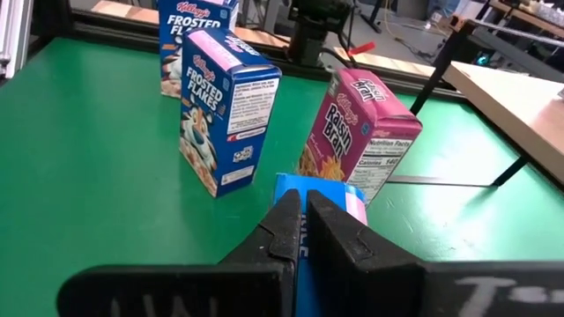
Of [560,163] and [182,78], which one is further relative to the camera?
[182,78]

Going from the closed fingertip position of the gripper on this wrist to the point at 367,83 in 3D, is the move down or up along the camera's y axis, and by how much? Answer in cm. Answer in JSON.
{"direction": "up", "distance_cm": 7.4}

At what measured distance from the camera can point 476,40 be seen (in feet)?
9.342

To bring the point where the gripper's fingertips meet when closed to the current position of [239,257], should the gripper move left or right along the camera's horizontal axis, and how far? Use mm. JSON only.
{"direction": "left", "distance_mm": 19}

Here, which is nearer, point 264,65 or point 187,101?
point 264,65

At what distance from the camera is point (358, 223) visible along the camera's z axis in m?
0.077

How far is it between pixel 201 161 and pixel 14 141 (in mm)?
165

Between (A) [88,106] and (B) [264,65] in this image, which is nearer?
(B) [264,65]

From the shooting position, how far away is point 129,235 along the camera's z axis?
0.214 metres

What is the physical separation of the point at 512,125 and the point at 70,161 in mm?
342

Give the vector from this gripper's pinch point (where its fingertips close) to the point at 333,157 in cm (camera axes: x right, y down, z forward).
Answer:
(3.3, -1.8, 12.3)

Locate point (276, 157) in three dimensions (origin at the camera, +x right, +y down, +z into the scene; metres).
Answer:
(-0.003, 0.000, 0.320)

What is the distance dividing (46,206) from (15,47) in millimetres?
226

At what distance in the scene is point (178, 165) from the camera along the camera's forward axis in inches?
10.83

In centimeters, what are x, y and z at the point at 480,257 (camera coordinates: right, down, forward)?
(20.1, 10.1, 28.3)

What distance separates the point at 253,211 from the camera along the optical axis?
10.17 inches

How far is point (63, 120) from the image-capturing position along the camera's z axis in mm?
282

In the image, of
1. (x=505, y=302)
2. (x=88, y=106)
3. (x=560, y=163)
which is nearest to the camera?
(x=505, y=302)

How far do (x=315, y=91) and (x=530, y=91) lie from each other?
10.89 inches

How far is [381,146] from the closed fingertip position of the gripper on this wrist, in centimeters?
11.0

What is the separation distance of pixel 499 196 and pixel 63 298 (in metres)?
0.458

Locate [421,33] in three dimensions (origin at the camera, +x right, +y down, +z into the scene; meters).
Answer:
(2.068, -1.786, 4.129)

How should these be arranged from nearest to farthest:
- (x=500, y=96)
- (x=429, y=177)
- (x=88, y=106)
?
1. (x=500, y=96)
2. (x=88, y=106)
3. (x=429, y=177)

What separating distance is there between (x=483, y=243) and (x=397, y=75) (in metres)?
0.366

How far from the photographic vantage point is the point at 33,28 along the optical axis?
368 millimetres

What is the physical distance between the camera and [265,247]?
64 millimetres

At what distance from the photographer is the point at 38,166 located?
237 millimetres
